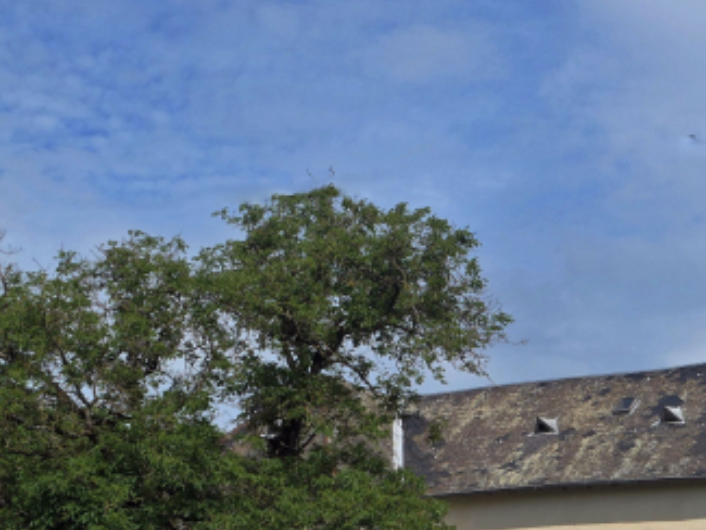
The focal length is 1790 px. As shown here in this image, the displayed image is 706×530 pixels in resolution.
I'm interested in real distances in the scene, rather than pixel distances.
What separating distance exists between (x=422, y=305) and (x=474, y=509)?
1108 cm

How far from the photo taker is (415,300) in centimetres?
3320

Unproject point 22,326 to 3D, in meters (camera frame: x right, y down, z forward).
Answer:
(-5.80, 1.09, 31.48)

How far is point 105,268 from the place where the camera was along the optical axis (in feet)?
107

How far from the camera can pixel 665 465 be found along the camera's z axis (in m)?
40.6

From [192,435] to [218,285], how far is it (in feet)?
9.08

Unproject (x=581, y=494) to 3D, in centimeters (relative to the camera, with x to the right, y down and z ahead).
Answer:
(533, 536, 4163)

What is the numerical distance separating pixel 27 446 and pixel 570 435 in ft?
54.5

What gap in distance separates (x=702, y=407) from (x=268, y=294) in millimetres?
14337

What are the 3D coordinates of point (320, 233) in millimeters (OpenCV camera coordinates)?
(-611, -587, 33597)

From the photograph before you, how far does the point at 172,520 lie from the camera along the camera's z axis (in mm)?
31537

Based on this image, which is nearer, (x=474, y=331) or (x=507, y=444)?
(x=474, y=331)

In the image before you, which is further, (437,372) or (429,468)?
(429,468)

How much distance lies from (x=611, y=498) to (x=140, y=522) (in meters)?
14.2

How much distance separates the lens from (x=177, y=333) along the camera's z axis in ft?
106

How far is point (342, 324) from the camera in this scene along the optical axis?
33.3 metres

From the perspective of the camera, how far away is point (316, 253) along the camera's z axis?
3293 cm

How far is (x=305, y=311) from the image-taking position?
32.0 m

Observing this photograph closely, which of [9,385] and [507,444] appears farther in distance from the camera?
[507,444]

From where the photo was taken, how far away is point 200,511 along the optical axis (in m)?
30.9

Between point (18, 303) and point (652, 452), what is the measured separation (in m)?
16.4
